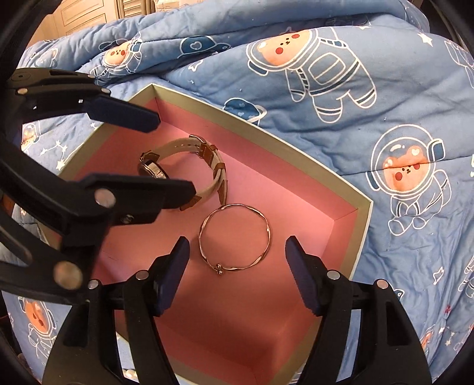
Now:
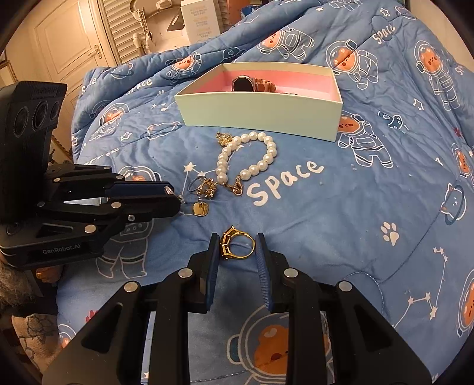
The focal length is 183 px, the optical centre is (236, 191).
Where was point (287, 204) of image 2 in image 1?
out of view
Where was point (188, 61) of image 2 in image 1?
[123, 52]
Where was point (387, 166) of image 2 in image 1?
out of view
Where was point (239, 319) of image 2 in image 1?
out of view
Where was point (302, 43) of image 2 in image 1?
[348, 88]
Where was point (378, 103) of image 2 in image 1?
[395, 263]
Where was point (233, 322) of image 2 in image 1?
out of view
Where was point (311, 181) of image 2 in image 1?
out of view
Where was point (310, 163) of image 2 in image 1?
out of view
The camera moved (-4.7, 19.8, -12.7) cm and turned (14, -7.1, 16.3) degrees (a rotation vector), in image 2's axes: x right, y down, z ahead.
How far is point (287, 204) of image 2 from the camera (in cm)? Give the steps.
Match in image 1: out of view, so can't triangulate
Estimated depth: about 13.8 cm
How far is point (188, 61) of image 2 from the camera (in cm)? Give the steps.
Match in image 1: (123, 52)
Lens distortion: too large to triangulate
Estimated depth: about 31.4 cm
